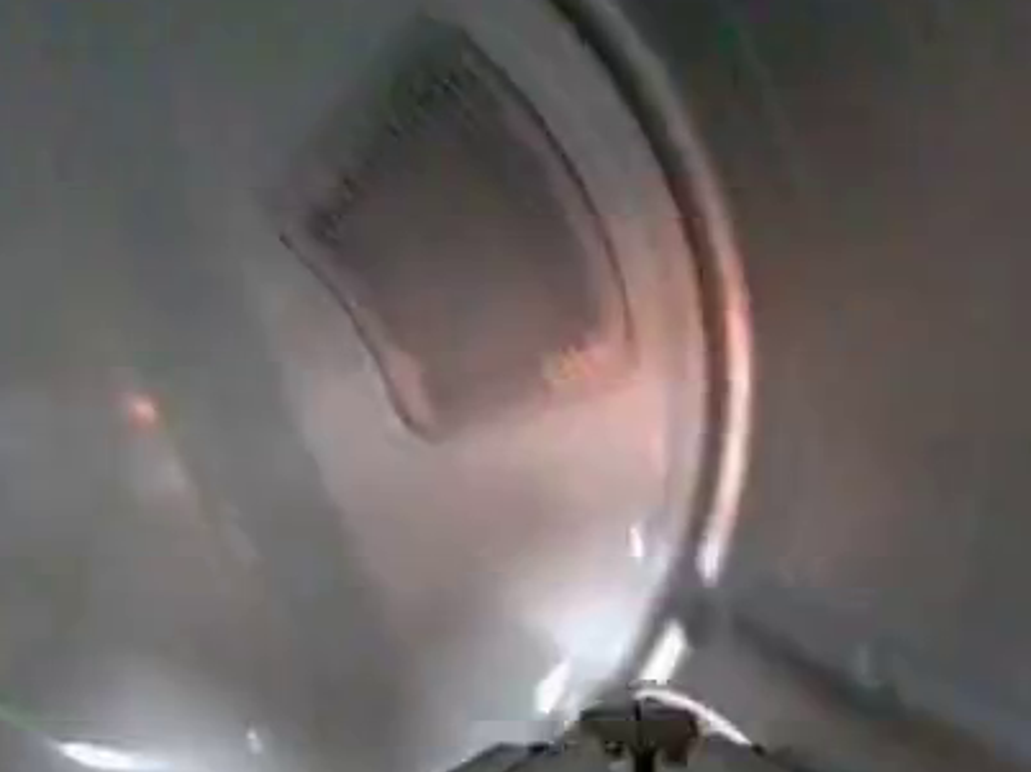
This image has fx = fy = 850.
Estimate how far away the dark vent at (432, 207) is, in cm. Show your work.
Real size ≈ 21.7 cm
Edge pixels: (360, 98), (557, 398)
Size in pixels = sqrt((557 - 360)^2 + (398 - 98)^2) = 359 px
Distance from the camera = focal length * real size / size in pixels = 850 * 21.7 / 359 = 51.4 cm
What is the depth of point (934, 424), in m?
0.462
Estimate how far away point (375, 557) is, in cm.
55.8
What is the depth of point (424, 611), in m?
0.571
